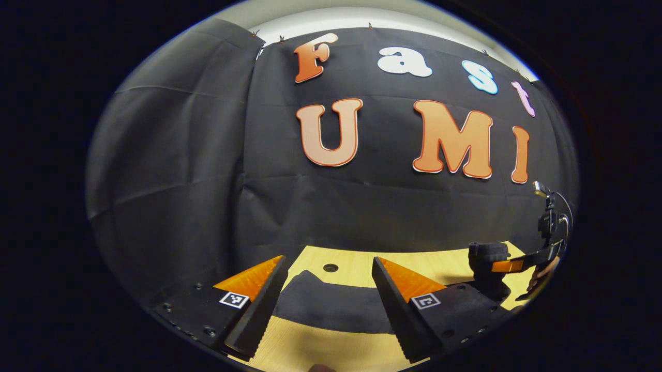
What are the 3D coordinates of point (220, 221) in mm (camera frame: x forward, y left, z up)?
(603, 484, -161)

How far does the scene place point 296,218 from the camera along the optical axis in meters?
0.742

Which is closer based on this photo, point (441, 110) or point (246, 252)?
point (441, 110)

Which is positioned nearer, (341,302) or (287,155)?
(341,302)

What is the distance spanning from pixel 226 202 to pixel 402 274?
75.3 centimetres

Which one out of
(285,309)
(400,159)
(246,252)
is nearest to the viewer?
(285,309)

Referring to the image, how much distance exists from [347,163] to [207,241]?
687mm

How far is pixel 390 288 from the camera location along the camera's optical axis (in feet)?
0.285

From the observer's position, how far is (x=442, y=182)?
46.9 cm

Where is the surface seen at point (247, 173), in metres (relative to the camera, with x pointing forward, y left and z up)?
(0.726, 0.393, 0.087)

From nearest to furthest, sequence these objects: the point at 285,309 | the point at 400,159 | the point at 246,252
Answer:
the point at 285,309
the point at 400,159
the point at 246,252

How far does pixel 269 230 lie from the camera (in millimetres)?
768

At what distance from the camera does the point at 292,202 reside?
0.724 m

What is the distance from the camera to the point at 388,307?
8.0 cm

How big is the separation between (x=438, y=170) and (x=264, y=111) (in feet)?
2.488

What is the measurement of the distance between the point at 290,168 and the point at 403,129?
48.0 cm

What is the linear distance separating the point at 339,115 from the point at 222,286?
62.0 centimetres

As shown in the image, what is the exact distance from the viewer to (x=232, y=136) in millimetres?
650

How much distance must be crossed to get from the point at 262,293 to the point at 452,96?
68.3 centimetres

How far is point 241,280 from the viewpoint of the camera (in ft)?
0.292

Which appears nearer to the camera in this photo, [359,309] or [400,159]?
[359,309]

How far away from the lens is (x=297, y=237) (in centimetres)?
77.1

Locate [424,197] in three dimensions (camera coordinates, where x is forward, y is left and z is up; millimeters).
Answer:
(514, -335, -30)
